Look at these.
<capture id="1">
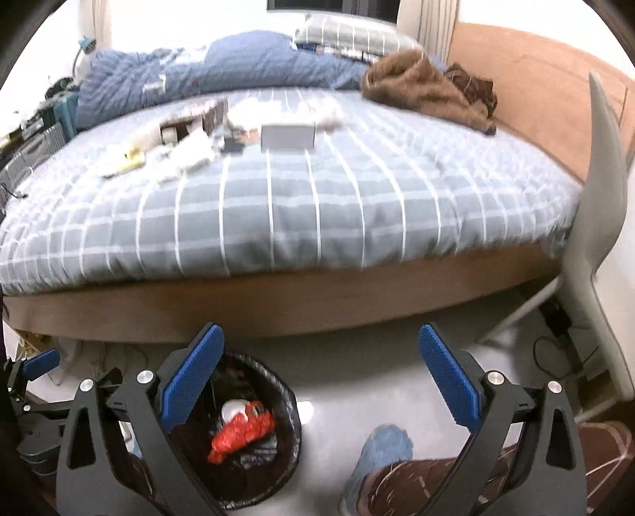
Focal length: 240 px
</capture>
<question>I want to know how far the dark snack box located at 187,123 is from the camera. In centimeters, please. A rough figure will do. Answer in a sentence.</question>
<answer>It's 31 cm away.</answer>
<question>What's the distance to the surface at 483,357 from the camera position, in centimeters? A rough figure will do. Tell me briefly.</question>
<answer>About 62 cm.</answer>
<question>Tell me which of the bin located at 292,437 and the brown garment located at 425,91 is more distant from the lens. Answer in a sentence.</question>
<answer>The brown garment is more distant.</answer>
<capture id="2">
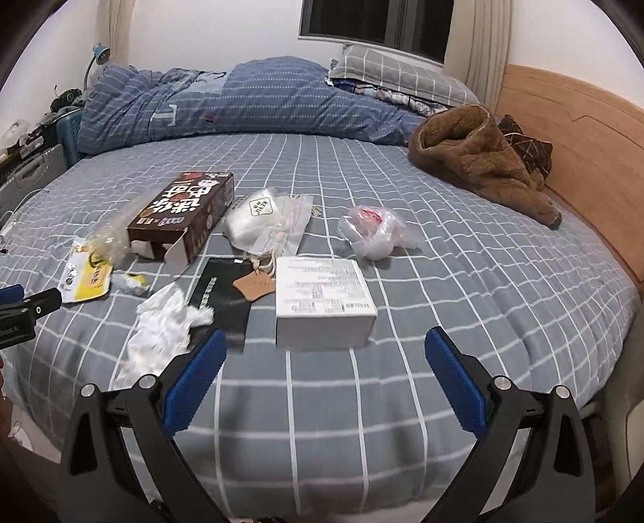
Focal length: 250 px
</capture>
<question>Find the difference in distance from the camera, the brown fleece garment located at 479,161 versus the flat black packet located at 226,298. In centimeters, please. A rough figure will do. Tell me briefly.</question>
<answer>Approximately 28 cm.</answer>
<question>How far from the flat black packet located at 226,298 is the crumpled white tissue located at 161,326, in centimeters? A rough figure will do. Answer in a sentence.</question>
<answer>It comes to 7 cm.</answer>
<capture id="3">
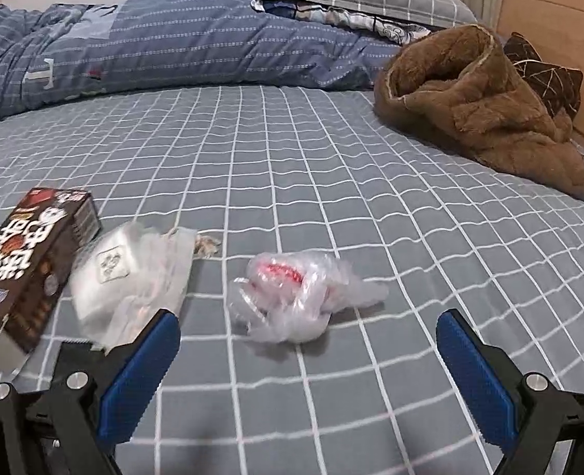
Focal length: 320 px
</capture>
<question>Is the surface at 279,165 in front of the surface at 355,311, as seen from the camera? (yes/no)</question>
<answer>No.</answer>
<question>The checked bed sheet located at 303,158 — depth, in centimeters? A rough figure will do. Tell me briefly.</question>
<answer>43 cm or so.</answer>
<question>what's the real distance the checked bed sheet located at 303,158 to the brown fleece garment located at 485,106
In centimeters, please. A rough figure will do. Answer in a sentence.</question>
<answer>It comes to 32 cm.</answer>
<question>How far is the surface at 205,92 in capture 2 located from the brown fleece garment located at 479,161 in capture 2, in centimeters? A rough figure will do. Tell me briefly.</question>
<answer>90 cm or so.</answer>
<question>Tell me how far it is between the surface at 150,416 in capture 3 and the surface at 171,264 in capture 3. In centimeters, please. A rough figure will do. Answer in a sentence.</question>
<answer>That's roughly 11 cm.</answer>
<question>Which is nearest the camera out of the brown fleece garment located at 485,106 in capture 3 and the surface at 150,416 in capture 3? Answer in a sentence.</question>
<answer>The surface at 150,416 in capture 3 is closer to the camera.</answer>
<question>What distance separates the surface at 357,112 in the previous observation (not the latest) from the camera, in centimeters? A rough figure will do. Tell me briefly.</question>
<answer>75 cm from the camera.</answer>
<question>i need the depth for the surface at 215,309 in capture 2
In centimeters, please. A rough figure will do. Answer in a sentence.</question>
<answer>Its depth is about 20 cm.</answer>
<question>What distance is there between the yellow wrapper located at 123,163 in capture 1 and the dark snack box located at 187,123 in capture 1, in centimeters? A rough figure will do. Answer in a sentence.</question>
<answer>My estimate is 13 cm.</answer>
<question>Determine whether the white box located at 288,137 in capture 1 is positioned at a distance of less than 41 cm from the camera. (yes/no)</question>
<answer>Yes.</answer>
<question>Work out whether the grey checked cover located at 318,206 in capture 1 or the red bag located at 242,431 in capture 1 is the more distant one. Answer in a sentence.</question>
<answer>The red bag, it's more distant.</answer>
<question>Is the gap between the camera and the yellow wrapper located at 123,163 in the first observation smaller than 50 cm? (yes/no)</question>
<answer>Yes.</answer>
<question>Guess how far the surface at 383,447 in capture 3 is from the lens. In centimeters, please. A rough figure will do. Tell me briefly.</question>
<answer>Somewhere near 16 cm.</answer>
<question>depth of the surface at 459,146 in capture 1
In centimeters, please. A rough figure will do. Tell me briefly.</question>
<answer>Around 40 cm.</answer>
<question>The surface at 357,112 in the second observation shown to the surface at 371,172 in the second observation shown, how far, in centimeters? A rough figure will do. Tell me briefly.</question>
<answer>Roughly 38 cm.</answer>
